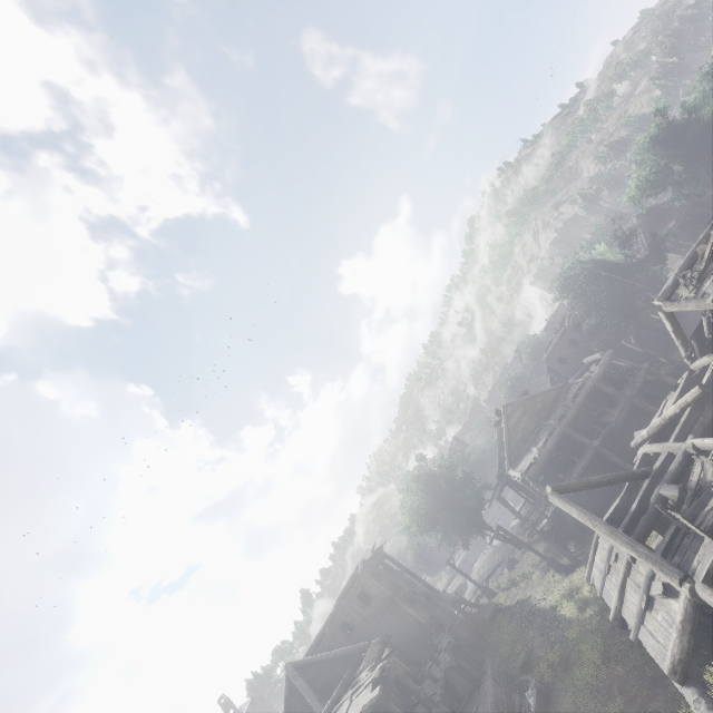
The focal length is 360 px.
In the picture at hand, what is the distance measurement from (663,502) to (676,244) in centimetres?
3490

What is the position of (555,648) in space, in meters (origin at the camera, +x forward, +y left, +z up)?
(17.95, -10.01, -14.73)

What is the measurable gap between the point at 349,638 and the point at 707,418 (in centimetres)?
2491

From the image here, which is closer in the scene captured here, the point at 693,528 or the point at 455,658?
the point at 693,528

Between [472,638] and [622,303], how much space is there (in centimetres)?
2943

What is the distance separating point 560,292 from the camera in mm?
33000

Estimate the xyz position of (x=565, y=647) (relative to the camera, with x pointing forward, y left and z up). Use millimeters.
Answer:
(17531, -10272, -14326)

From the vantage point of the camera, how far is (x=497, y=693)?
55.7 ft

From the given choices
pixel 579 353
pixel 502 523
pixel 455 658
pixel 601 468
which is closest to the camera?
pixel 455 658

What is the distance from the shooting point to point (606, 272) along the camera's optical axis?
3169 cm

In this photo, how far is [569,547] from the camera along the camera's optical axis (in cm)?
2542

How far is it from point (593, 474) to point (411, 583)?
16269mm

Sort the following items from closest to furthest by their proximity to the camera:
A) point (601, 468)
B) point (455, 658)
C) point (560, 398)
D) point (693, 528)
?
point (693, 528), point (455, 658), point (601, 468), point (560, 398)

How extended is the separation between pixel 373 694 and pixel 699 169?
149ft

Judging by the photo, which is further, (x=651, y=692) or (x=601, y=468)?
(x=601, y=468)

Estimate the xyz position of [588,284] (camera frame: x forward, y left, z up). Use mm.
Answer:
(32344, -21074, 6519)

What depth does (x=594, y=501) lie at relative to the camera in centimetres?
2523

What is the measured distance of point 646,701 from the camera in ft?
40.0

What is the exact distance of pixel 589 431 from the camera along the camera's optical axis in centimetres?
2694

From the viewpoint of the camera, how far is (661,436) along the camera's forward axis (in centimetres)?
1723

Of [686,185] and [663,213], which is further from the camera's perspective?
[663,213]

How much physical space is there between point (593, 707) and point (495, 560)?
97.5 feet

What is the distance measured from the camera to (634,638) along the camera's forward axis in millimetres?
11219
